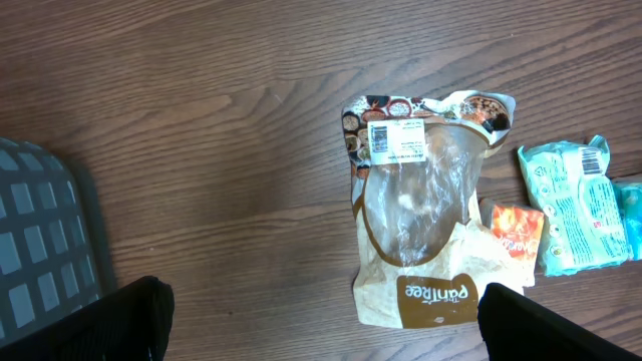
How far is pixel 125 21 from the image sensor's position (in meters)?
0.316

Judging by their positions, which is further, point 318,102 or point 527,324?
point 318,102

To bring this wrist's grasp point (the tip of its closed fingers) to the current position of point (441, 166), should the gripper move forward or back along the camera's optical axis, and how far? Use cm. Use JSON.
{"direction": "forward", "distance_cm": 18.3}

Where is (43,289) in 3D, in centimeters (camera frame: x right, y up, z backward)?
(-19.9, -7.7, -23.0)

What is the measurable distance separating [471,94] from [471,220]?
0.367 feet

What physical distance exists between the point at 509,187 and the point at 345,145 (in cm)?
16.6

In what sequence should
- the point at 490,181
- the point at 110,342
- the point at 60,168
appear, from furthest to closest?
1. the point at 490,181
2. the point at 60,168
3. the point at 110,342

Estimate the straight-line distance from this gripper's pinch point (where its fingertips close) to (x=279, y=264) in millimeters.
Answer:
244

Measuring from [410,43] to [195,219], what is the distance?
0.898 ft

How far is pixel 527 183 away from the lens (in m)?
0.302

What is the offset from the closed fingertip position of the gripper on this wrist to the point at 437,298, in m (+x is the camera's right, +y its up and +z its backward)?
(0.101, -0.067, -0.184)

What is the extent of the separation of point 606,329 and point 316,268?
300mm

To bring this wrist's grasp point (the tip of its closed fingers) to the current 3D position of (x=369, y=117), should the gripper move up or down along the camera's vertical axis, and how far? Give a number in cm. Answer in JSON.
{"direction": "up", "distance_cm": 9.2}

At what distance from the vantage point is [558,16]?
305mm

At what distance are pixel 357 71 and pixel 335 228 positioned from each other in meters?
0.154

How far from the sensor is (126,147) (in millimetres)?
326

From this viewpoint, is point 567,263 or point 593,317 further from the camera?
point 593,317

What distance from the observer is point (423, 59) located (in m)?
0.311

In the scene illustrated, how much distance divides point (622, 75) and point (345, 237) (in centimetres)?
30.7

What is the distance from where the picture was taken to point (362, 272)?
322 mm

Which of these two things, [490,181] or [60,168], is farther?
[490,181]

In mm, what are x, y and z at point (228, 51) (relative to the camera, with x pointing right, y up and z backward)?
(-91, 126, -316)

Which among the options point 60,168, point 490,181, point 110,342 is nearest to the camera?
point 110,342

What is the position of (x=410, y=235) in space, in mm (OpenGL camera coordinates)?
(80, -48, -294)

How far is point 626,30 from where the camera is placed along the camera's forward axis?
0.305 metres

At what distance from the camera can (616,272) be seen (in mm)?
322

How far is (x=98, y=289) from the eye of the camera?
291 mm
